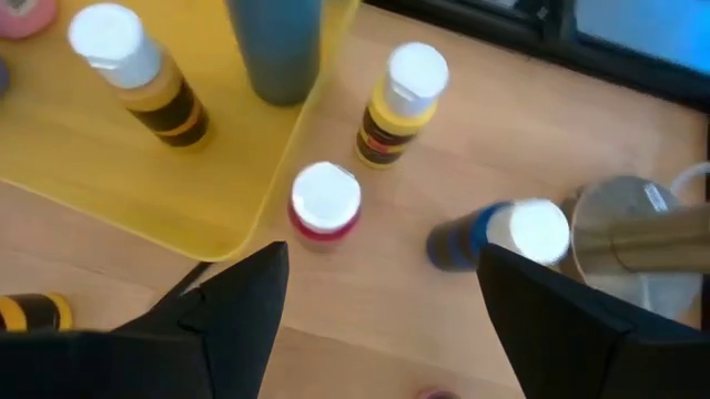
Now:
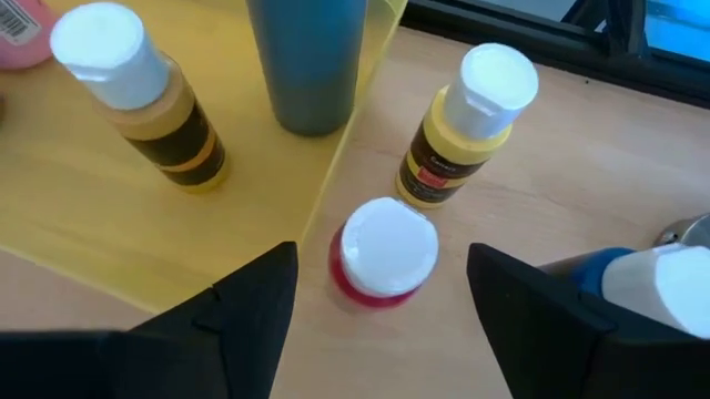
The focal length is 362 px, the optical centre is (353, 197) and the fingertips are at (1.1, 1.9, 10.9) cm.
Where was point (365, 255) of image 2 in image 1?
[308, 202]
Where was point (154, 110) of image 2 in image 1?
[150, 88]
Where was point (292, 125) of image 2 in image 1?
[266, 97]
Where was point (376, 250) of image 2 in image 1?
[316, 198]
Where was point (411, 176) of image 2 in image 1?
[362, 142]
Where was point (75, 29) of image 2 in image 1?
[89, 27]
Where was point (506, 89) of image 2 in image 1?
[421, 80]
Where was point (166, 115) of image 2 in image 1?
[159, 93]
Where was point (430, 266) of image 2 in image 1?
[354, 209]
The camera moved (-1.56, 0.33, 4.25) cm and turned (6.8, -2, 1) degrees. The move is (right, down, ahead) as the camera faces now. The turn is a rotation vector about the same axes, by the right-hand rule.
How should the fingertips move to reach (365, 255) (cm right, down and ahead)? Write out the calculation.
Same point in image 1: (308, 202)
Lens distortion: small
Without the rotation = (308, 202) rotated by (-6.8, 2, -1) degrees = (321, 246)
Parallax in x = 321 - 365 = -44 px
Pixels from centre = 321 - 353 = -32 px
Depth = (focal length * move right - pixels from centre * move ahead) / parallax = (362 * (-1.56) - (-32) * 4.25) / (-44) = (-564.72 - (-136)) / (-44) = -428.72 / (-44) = 9.7 cm
Right of the camera = (x - centre x) * depth / focal length = (365 - 353) * 9.7 / 362 = 0.3 cm
Down from the camera = (y - centre y) * depth / focal length = (255 - 197) * 9.7 / 362 = 1.6 cm
From the fingertips = (right, down, depth) - fingertips = (0.3, 1.6, 9.7) - (1.1, 1.9, 10.9) = (-0.8, -0.3, -1.2) cm
Between the fingers? yes
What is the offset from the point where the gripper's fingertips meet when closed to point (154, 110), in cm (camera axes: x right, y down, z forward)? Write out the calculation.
Same point in image 1: (150, 88)
Lens distortion: small
Without the rotation = (150, 88) rotated by (-6.8, 2, -1) degrees = (170, 138)
Parallax in y = 138 - 110 = 28 px
Pixels from centre = 138 - 197 = -59 px
Depth = (focal length * move down - pixels from centre * move ahead) / parallax = (362 * 0.33 - (-59) * 4.25) / 28 = (119.46 - (-250.75)) / 28 = 370.21 / 28 = 13.2 cm
Right of the camera = (x - centre x) * depth / focal length = (154 - 353) * 13.2 / 362 = -7.3 cm
Down from the camera = (y - centre y) * depth / focal length = (110 - 197) * 13.2 / 362 = -3.2 cm
From the fingertips = (right, down, depth) - fingertips = (-7.3, -3.2, 13.2) - (1.1, 1.9, 10.9) = (-8.4, -5.1, 2.3) cm
Between the fingers? no
